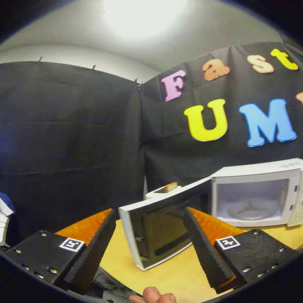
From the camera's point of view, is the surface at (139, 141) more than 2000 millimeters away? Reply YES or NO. NO
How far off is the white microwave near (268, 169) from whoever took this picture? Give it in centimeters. about 35.4 centimeters
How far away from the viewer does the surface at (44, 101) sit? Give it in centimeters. about 71.9 centimeters
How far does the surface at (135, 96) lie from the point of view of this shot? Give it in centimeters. about 129.7 centimeters
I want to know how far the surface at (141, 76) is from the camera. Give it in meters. about 1.890 meters
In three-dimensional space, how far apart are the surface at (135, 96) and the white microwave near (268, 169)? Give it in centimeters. about 131.4 centimeters
